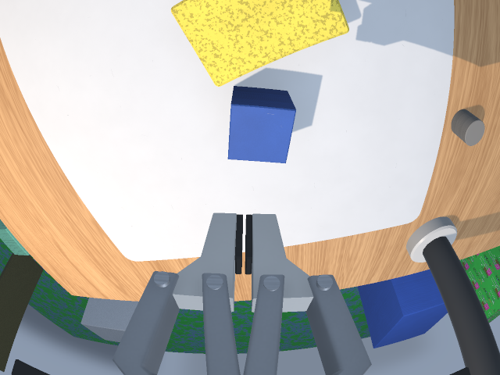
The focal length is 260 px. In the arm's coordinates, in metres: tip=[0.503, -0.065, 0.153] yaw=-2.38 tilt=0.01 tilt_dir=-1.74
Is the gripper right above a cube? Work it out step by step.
Cube: at (260, 124)
Going straight down, the gripper lands at: (245, 113)
Gap right in the image ~ 0.011 m
Gap up in the image ~ -0.009 m
Image right, in the arm's axes = (cos(yaw), sin(yaw)) = (cos(-2.38), sin(-2.38)) = (-0.724, -0.690)
Image up, in the arm's axes = (-sin(yaw), cos(yaw)) = (0.690, -0.724)
Move = gap right * image right + gap up * image up = 0.011 * (-0.724, -0.690) + (-0.009) * (0.690, -0.724) = (-0.014, -0.001) m
Target = tip + move = (0.503, -0.065) + (-0.014, -0.001) = (0.489, -0.066) m
Distance to move = sqrt((-0.014)**2 + (-0.001)**2) = 0.014 m
Lined up (within 0.02 m)? 0.014 < 0.02, so yes
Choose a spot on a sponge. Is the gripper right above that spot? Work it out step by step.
Sponge: at (255, 31)
Going straight down, the gripper lands at: (245, 113)
Gap right in the image ~ 0.006 m
Gap up in the image ~ 0.055 m
Image right, in the arm's axes = (cos(yaw), sin(yaw)) = (cos(-2.38), sin(-2.38)) = (-0.724, -0.690)
Image up, in the arm's axes = (-sin(yaw), cos(yaw)) = (0.690, -0.724)
Move = gap right * image right + gap up * image up = 0.006 * (-0.724, -0.690) + 0.055 * (0.690, -0.724) = (0.034, -0.044) m
Target = tip + move = (0.503, -0.065) + (0.034, -0.044) = (0.537, -0.109) m
Distance to move = sqrt(0.034**2 + (-0.044)**2) = 0.056 m
Lined up (within 0.02 m)? 0.056 >= 0.02, so no
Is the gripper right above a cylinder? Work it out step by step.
Cylinder: at (467, 127)
Going straight down, the gripper lands at: (245, 113)
Gap right in the image ~ 0.228 m
Gap up in the image ~ 0.000 m
Image right, in the arm's axes = (cos(yaw), sin(yaw)) = (cos(-2.38), sin(-2.38)) = (-0.724, -0.690)
Image up, in the arm's axes = (-sin(yaw), cos(yaw)) = (0.690, -0.724)
Move = gap right * image right + gap up * image up = 0.228 * (-0.724, -0.690) + 0.000 * (0.690, -0.724) = (-0.165, -0.157) m
Target = tip + move = (0.503, -0.065) + (-0.165, -0.157) = (0.338, -0.222) m
Distance to move = sqrt((-0.165)**2 + (-0.157)**2) = 0.228 m
Lined up (within 0.02 m)? 0.228 >= 0.02, so no
